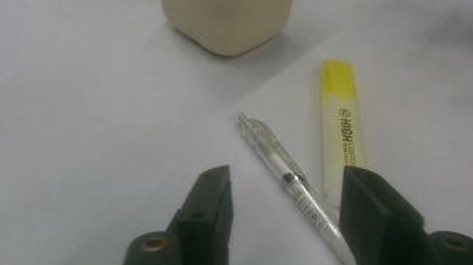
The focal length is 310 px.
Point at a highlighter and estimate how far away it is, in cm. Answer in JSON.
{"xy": [344, 153], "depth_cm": 17.6}
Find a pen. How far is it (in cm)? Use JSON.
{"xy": [257, 132], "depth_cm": 18.6}
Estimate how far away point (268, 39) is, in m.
0.247
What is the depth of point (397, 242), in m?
0.074
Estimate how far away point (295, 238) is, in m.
0.159
